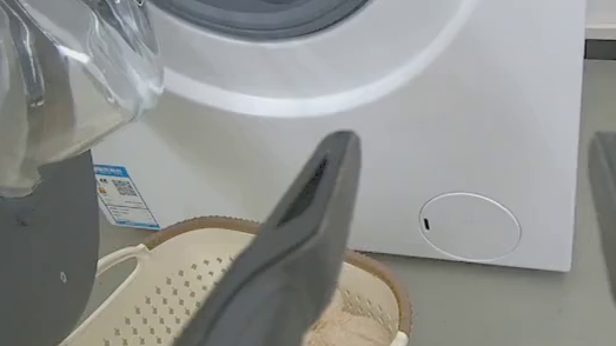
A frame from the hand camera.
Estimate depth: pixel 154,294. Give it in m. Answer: Its depth is about 0.66 meters.
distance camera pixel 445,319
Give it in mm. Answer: It's about 662 millimeters away.
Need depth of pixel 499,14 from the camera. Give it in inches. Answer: Looks like 17 inches.
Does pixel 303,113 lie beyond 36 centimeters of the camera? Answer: yes
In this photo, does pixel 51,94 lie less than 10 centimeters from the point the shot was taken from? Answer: no
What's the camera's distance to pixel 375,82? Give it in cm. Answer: Somewhere near 56 centimeters.
